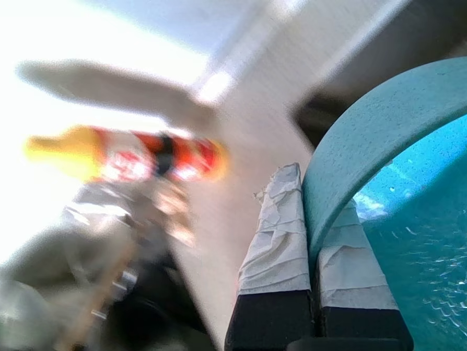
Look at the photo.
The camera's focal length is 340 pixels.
* **range to the bottle:** 12.4 inches
* **the bottle est. width:** 2.0 inches
* **approx. length of the bottle:** 9.0 inches
